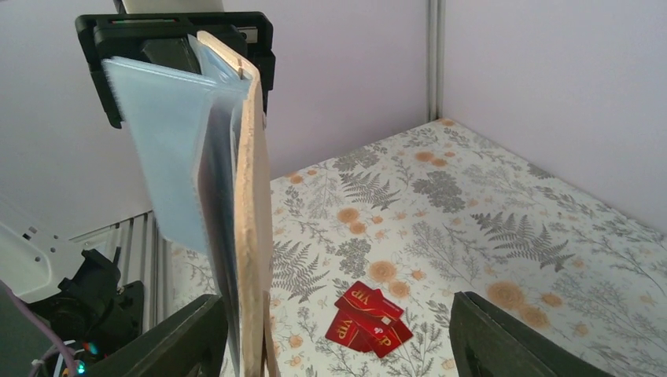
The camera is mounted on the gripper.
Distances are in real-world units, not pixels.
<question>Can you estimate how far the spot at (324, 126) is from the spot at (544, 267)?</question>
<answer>Approximately 524 millimeters</answer>
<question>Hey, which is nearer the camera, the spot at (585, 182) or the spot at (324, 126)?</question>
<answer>The spot at (585, 182)</answer>
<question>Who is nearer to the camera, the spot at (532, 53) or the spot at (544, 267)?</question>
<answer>The spot at (544, 267)</answer>
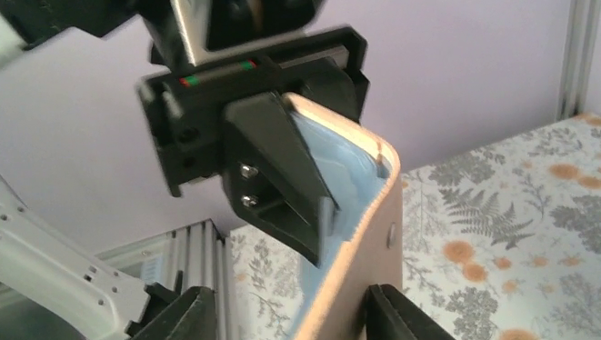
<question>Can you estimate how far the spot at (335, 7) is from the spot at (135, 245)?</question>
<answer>Approximately 558 millimeters</answer>
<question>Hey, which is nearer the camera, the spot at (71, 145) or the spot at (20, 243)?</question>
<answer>The spot at (20, 243)</answer>
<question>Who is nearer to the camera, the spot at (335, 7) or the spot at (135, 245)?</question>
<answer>The spot at (335, 7)</answer>
